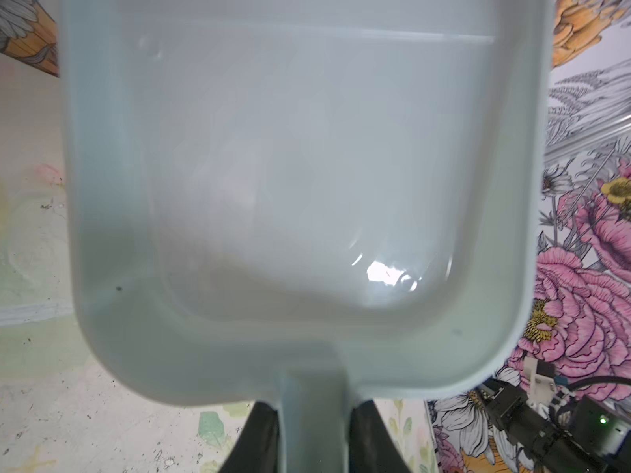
closest between the spot at (104, 426) and the spot at (536, 331): the spot at (104, 426)
the spot at (54, 414) → the spot at (104, 426) length: 4.8 centimeters
measured distance the spot at (536, 331) to the spot at (351, 446): 85.4 centimeters
deeper of the spot at (54, 414) and the spot at (624, 146): the spot at (624, 146)
the spot at (612, 374) distance from viewpoint: 59.4 centimeters
the spot at (351, 446) distance from viewpoint: 7.3 centimeters
